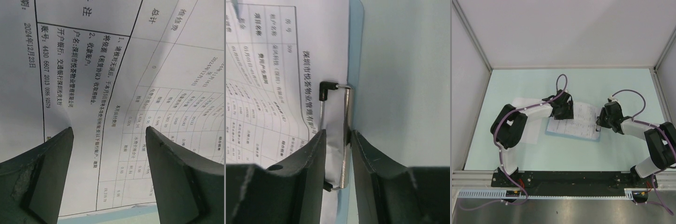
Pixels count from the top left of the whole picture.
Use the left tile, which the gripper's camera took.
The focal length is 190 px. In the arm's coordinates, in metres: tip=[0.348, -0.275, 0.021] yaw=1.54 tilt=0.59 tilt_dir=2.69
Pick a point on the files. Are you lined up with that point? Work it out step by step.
Files: pixel (98, 64)
Going straight down, the gripper lands at: (101, 124)
Offset right in the picture ≈ -0.004 m
Offset up in the picture ≈ 0.052 m
Picture right, in the arm's axes = (cos(yaw), sin(yaw)) = (cos(1.54), sin(1.54)) = (0.031, 1.000)
Picture up, in the arm's axes = (-sin(yaw), cos(yaw)) = (-1.000, 0.031)
Move = offset right · picture right + offset up · picture up = -0.004 · (0.031, 1.000) + 0.052 · (-1.000, 0.031) = (-0.052, -0.002) m
Target = tip + move = (0.348, -0.275) + (-0.052, -0.002) = (0.296, -0.277) m
Distance to move = √((-0.052)² + (-0.002)²) = 0.052 m
Lined up (within 0.02 m)? 0.052 ≥ 0.02, so no
